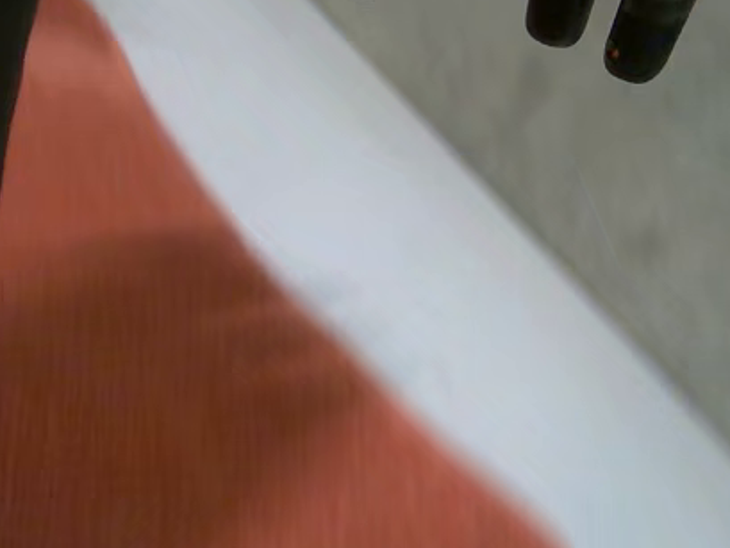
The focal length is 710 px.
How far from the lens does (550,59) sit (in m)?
0.646

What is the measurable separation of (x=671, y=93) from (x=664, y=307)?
18.7 centimetres

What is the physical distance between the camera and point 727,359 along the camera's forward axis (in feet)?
2.022

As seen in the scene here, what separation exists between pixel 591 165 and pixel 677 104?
8.7 centimetres

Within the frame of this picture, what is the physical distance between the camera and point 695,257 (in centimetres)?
61.6

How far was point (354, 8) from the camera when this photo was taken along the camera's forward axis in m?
0.728

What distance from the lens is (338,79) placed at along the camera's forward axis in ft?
2.059

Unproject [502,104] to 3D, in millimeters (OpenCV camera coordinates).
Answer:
(131, -163, 672)

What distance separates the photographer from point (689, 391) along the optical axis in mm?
634

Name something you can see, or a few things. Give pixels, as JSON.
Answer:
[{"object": "towel", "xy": [116, 457]}]

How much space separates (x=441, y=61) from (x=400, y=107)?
6.4 cm

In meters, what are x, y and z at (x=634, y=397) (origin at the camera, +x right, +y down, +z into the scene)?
(0.209, 0.095, 0.558)

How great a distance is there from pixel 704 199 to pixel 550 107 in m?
0.155

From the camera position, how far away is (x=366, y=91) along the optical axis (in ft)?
2.144

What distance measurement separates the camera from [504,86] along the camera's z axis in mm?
670
